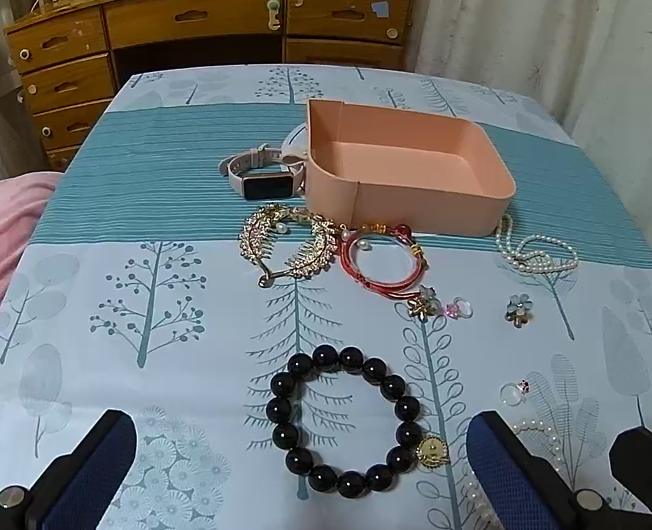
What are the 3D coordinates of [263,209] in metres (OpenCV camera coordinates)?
(-0.047, -0.043, 0.298)

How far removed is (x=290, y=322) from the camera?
24.8 centimetres

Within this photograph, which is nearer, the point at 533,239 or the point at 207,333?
the point at 207,333

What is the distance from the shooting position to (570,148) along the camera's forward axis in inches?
18.58

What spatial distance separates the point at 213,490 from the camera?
6.95 inches

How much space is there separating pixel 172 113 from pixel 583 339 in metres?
0.478

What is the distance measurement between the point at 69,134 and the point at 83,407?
3.931 ft

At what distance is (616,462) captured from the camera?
87 mm

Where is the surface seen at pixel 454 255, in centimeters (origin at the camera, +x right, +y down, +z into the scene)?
(10.3, -0.9, 30.1)

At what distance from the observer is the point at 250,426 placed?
20.3 centimetres

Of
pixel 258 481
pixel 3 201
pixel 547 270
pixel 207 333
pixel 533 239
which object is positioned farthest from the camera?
pixel 3 201

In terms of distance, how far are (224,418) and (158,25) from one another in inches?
41.52

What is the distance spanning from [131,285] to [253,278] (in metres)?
0.089

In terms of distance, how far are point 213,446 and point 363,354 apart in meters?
0.106

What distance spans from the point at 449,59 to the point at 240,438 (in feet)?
2.788

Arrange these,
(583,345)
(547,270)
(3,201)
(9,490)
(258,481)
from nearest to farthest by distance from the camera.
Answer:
(9,490) < (258,481) < (583,345) < (547,270) < (3,201)

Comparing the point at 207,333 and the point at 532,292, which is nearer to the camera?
the point at 207,333

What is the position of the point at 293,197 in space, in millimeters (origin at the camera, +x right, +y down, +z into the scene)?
(-26, -57, 326)

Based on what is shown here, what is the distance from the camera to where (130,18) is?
0.808 meters

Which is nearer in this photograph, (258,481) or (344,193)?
(258,481)

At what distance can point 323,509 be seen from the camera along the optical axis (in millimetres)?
177

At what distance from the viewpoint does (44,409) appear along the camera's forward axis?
188 mm

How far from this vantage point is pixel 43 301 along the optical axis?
23.9cm
